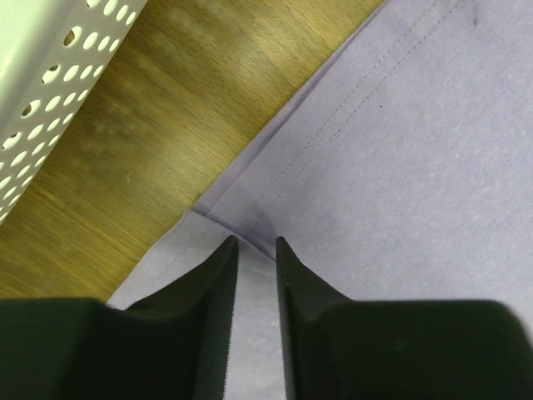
| the cloth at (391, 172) lateral offset relative to the gripper | right by 6.1 centimeters |
| the cloth forward separation from fingertips along the approach axis | 2.3 centimeters |
